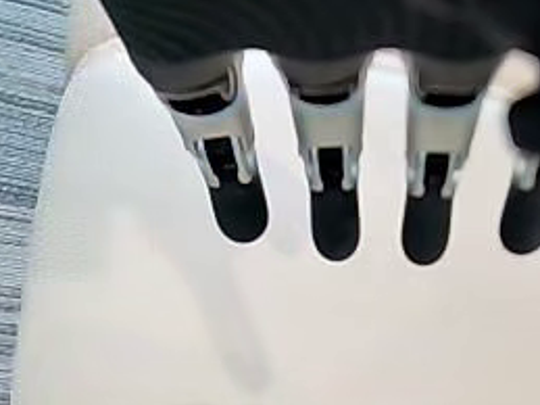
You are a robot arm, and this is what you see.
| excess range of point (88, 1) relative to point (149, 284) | 104 millimetres |
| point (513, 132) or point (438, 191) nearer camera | point (513, 132) |
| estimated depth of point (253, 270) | 246 millimetres |
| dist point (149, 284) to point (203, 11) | 170 millimetres |
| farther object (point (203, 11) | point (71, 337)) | point (71, 337) |
